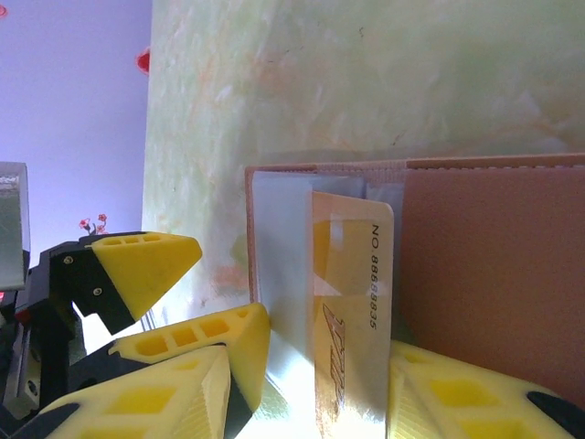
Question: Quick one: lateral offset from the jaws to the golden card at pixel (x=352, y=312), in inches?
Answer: Right: 0.5 inches

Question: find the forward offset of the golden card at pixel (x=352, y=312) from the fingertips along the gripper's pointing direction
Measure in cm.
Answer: 0.6 centimeters

